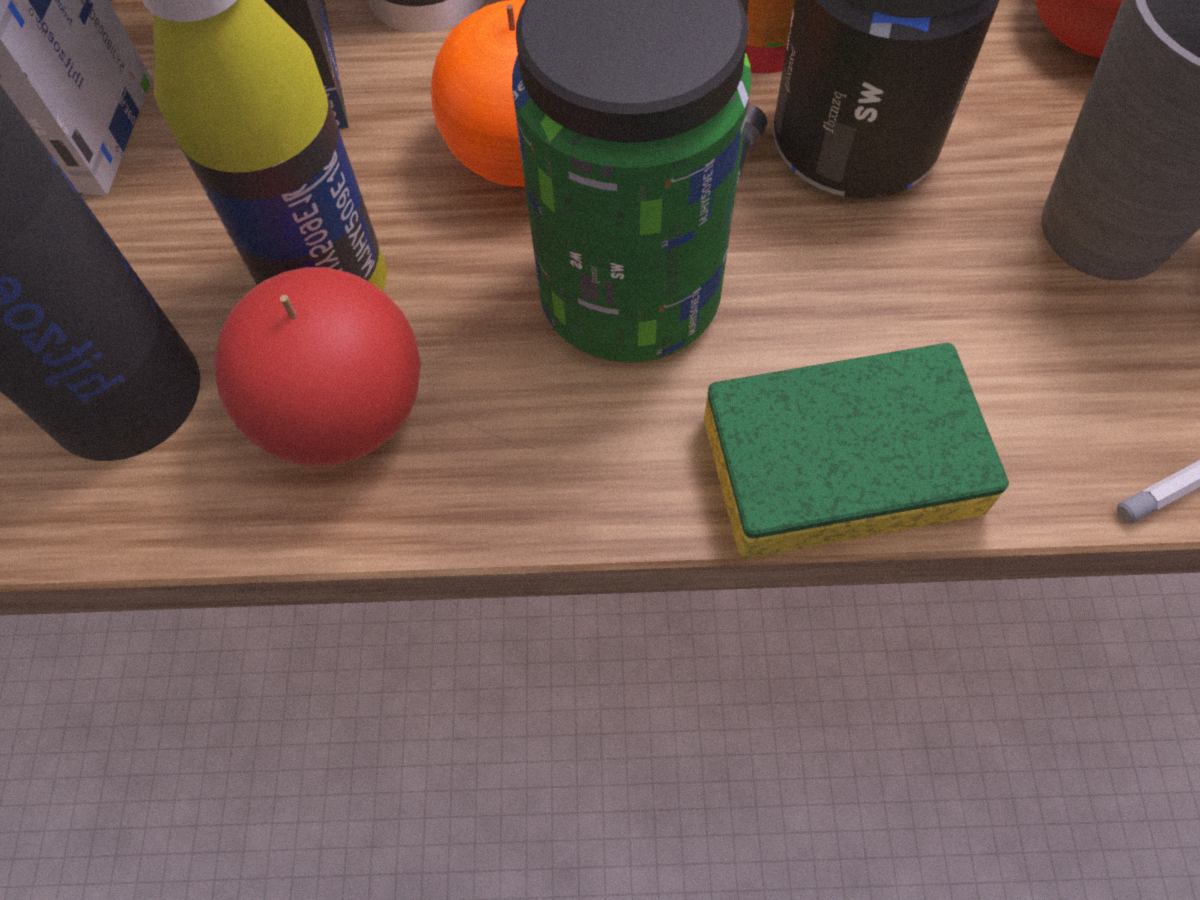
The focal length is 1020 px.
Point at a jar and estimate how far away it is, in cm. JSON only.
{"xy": [631, 164], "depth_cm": 29.4}
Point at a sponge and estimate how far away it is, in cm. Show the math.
Position in the image: (851, 449)
Edges: (718, 472), (985, 424)
Size in the image = sqrt((985 - 718)**2 + (472 - 424)**2) = 271 px
Actual size ~ 9.3 cm
Depth = focal length * actual size / size in the image = 1020 * 9.3 / 271 = 35.0 cm
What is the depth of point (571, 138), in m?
0.295
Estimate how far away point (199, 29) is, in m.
0.290
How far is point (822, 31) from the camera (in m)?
0.365
